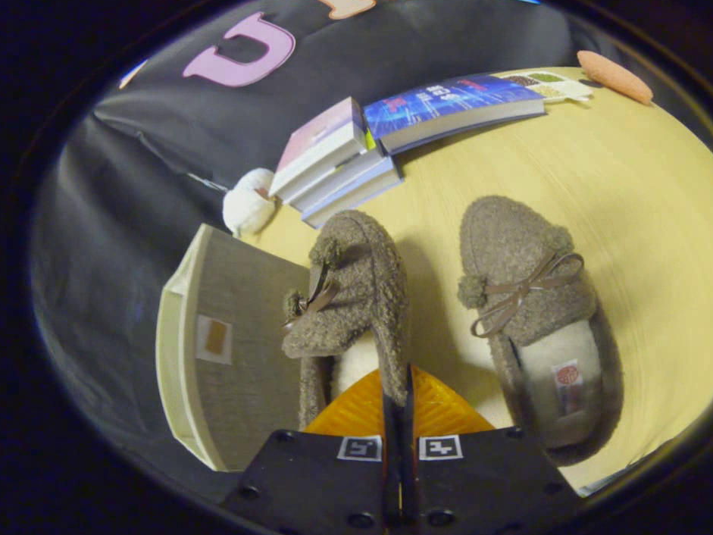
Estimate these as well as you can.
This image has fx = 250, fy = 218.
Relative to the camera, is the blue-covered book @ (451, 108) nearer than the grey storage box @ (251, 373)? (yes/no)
no
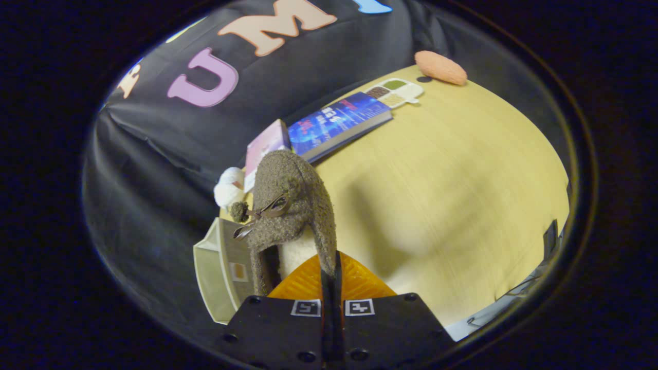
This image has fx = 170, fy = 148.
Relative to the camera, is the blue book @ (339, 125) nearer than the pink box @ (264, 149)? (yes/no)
yes
